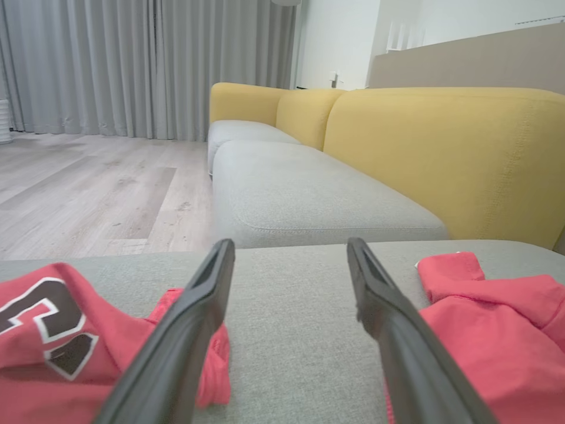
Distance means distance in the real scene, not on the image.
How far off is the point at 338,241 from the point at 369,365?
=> Approx. 406 mm
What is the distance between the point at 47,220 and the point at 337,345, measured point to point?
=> Approx. 1453 mm
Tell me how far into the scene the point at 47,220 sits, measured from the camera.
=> Approx. 1236 mm
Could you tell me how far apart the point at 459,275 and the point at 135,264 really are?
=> Approx. 400 mm
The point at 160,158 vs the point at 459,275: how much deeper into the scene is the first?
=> Approx. 2122 mm
